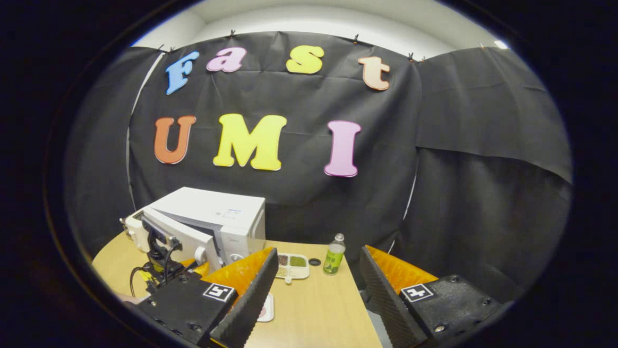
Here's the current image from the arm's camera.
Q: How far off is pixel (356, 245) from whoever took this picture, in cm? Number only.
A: 94.1
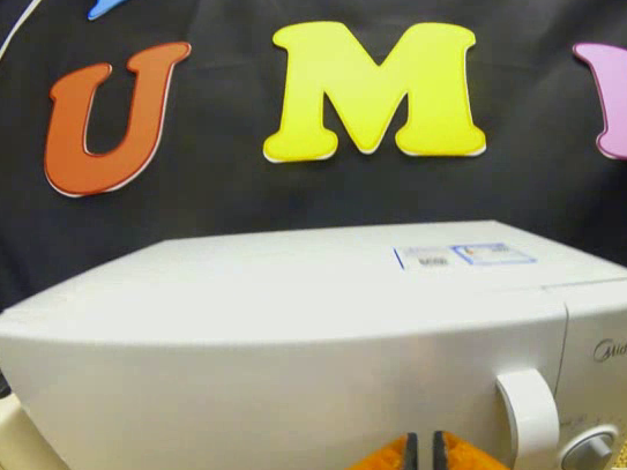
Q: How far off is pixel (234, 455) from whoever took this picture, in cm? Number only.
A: 14.2
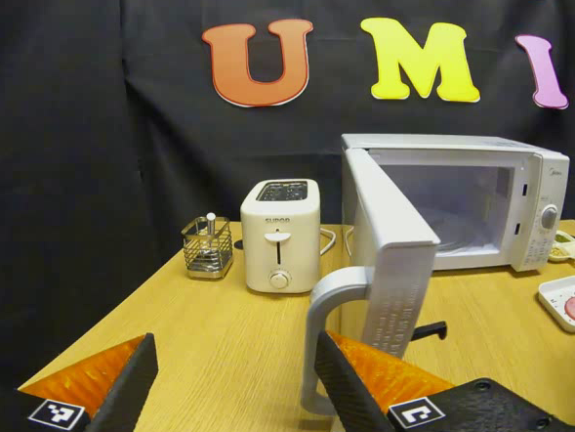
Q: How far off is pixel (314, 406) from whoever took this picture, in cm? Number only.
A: 19.5
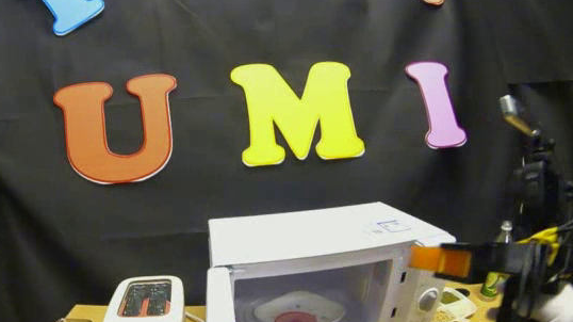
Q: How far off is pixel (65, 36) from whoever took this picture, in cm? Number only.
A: 67.7
